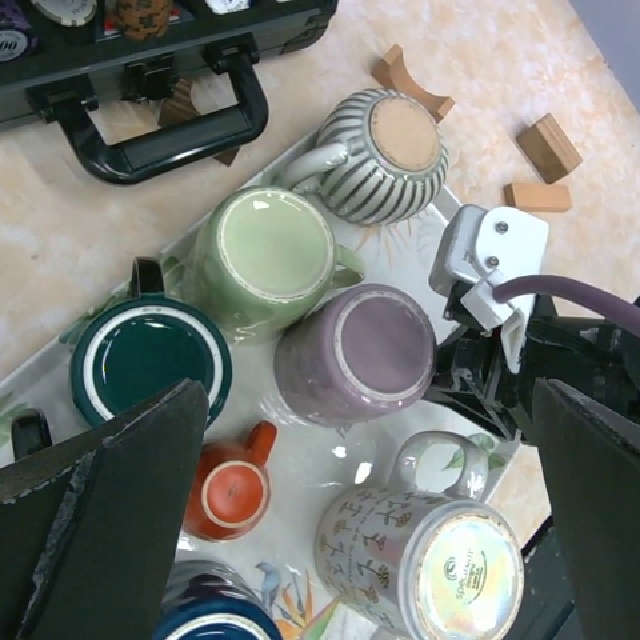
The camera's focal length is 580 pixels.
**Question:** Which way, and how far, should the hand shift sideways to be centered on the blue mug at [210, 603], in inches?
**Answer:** left: 3.1 in

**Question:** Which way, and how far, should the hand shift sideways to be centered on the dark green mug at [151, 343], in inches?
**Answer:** left: 4.5 in

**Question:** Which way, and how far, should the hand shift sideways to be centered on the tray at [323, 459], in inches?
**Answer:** left: 1.2 in

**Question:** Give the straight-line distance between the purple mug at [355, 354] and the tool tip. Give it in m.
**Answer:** about 0.187 m

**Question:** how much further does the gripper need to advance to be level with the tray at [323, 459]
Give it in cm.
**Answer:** about 11.1 cm

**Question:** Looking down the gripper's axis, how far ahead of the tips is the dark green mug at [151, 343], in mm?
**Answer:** about 105 mm

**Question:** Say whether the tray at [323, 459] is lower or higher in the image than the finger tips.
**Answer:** lower

